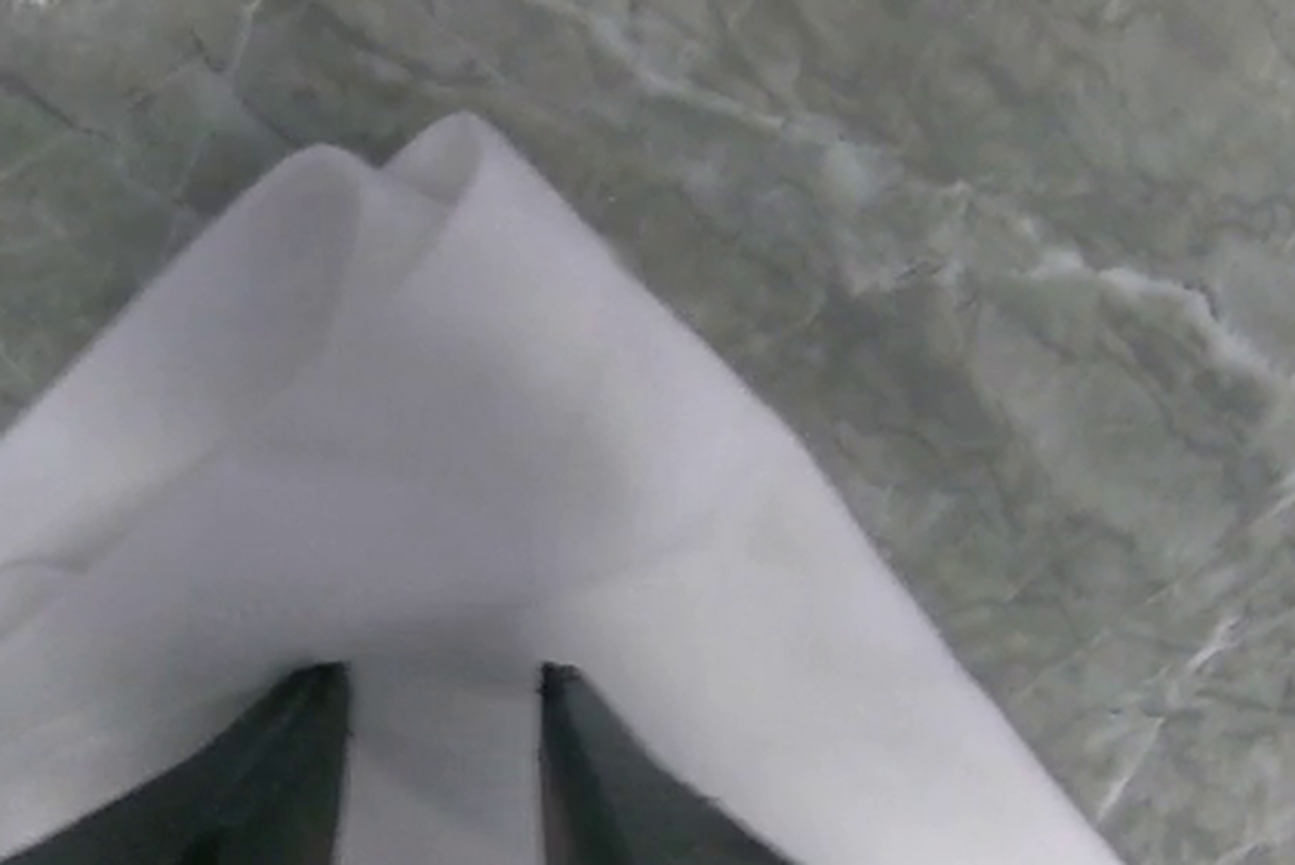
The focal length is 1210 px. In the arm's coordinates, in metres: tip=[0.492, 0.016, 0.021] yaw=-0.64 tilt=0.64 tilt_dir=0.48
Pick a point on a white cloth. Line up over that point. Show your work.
White cloth: at (401, 435)
Spot straight below the gripper: (423, 670)
Offset right in the picture ≈ -0.003 m
Offset up in the picture ≈ 0.031 m
Picture right, in the arm's axes = (cos(yaw), sin(yaw)) = (cos(-0.64), sin(-0.64)) = (0.802, -0.597)
Picture up, in the arm's axes = (-sin(yaw), cos(yaw)) = (0.597, 0.802)
Move = offset right × picture right + offset up × picture up = -0.003 × (0.802, -0.597) + 0.031 × (0.597, 0.802) = (0.016, 0.027) m
Goal = tip + move = (0.492, 0.016) + (0.016, 0.027) = (0.508, 0.043) m
Length of the move = √(0.016² + 0.027²) = 0.031 m
Lined up already (within 0.02 m)? 0.031 ≥ 0.02, so no
